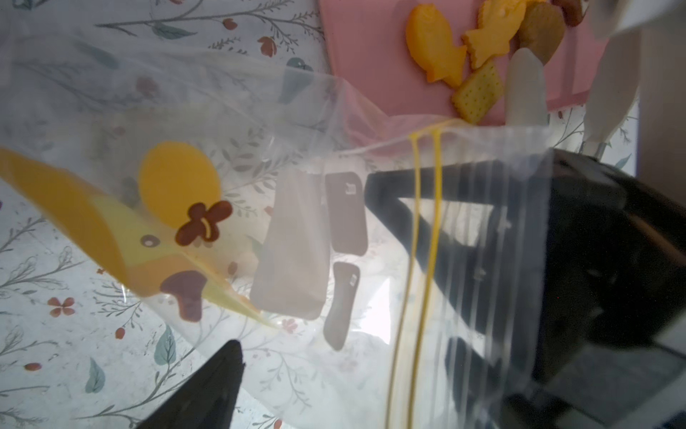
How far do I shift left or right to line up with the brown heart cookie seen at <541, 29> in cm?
right by 16.7

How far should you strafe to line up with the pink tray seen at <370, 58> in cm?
right by 2.0

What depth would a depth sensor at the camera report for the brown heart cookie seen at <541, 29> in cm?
20.1

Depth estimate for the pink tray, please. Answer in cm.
17.8

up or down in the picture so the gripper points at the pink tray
up

